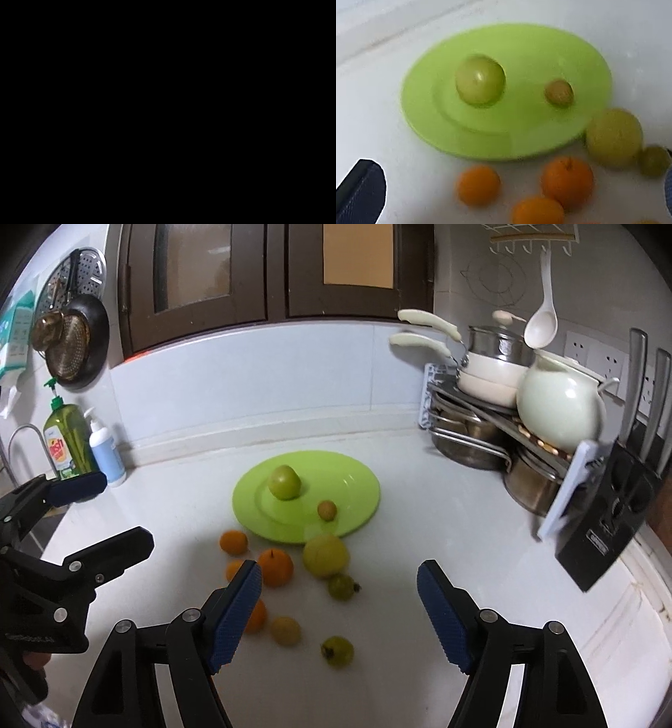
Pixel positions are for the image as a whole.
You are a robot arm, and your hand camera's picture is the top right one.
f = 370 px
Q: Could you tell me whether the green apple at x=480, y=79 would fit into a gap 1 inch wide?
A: No.
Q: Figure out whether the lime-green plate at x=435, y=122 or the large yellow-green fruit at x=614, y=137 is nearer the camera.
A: The large yellow-green fruit.
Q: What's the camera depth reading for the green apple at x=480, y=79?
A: 13.6 inches.
